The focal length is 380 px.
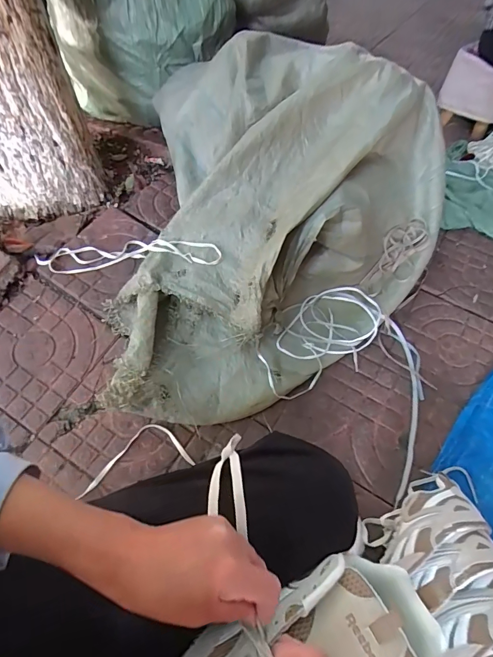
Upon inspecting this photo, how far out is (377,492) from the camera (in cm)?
69.0

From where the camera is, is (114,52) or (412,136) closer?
(412,136)

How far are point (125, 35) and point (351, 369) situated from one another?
1.031 metres

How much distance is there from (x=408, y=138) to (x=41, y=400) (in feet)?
3.192

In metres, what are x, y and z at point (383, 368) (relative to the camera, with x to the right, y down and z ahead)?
(0.297, 0.087, 0.828)

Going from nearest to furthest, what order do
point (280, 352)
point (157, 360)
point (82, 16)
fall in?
point (157, 360) → point (280, 352) → point (82, 16)

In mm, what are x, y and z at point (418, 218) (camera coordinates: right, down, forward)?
(396, -253, 882)

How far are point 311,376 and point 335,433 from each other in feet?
0.405

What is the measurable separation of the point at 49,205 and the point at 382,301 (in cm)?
83.2

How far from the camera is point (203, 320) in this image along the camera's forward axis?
0.811 metres

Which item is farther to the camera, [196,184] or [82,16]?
[82,16]

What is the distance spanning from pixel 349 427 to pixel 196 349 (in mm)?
345

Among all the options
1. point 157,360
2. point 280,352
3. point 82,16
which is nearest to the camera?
point 157,360

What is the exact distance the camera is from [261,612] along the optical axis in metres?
0.260

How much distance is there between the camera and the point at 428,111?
2.850 feet

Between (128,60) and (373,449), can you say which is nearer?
(373,449)

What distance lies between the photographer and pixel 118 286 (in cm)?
86.4

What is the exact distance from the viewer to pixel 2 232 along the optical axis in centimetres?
89.3

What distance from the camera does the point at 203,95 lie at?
0.912 metres

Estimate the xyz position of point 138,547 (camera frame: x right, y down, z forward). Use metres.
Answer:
(-0.071, 0.144, 0.249)

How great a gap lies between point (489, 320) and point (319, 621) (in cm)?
85.1

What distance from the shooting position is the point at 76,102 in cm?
86.4

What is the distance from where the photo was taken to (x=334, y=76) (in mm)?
793
